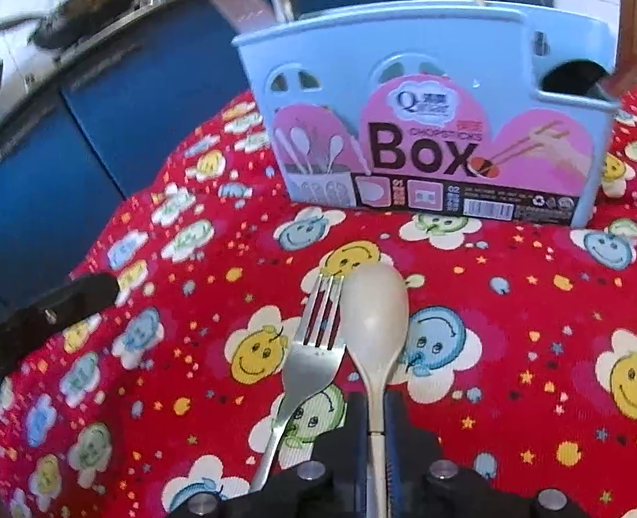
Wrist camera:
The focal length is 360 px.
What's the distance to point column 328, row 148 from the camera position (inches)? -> I'd estimate 7.2 in.
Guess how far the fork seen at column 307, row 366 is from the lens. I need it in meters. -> Somewhere near 0.141 m.
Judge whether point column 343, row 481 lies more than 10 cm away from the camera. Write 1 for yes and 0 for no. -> 0
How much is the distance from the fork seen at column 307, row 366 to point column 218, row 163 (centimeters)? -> Straight line: 23.4 cm.
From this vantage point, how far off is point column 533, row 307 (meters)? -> 0.124 m.
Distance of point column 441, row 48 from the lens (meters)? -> Close to 0.122 m.
